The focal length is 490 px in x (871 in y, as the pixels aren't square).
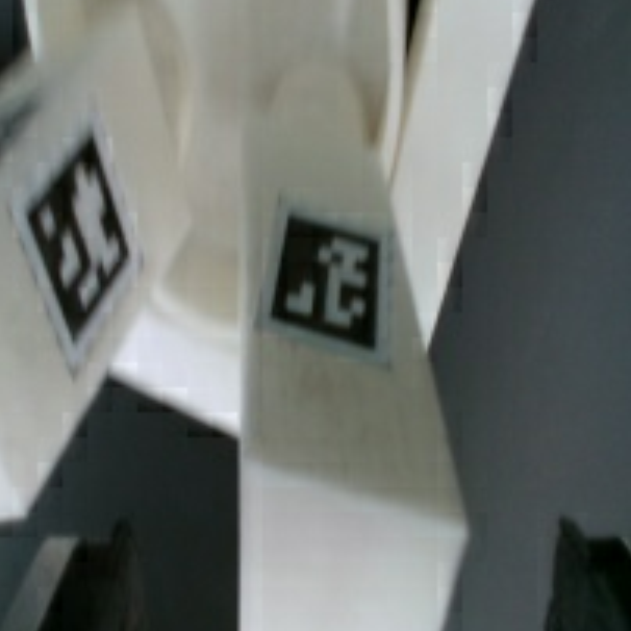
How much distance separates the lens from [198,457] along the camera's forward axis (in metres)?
0.230

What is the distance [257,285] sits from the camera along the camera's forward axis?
0.300 ft

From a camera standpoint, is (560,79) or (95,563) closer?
(95,563)

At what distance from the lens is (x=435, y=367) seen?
0.191 metres

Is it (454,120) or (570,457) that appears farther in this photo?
(570,457)

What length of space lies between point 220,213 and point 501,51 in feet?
0.309

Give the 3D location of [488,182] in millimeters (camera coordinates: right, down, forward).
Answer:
(57, -24, 161)

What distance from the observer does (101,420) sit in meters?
0.230

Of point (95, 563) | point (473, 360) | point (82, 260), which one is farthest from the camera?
point (473, 360)

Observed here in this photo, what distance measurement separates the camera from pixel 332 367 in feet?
0.271

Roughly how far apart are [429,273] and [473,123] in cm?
2.8

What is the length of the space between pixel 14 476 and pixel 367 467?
0.076 meters

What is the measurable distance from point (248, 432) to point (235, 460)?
6.17 inches

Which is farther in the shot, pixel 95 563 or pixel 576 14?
pixel 576 14

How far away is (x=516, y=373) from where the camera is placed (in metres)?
0.186

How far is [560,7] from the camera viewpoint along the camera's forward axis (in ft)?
0.456

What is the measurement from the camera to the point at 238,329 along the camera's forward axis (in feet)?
0.527

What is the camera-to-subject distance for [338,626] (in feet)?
0.268

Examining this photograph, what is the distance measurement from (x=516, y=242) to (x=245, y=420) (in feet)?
0.402

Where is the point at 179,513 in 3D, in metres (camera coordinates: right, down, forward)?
(-0.067, 0.055, 0.246)

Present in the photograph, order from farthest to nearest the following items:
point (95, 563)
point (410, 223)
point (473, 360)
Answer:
1. point (473, 360)
2. point (410, 223)
3. point (95, 563)

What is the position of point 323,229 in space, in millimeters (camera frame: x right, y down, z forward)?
(2, -10, 102)

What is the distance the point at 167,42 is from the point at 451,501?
0.117 meters
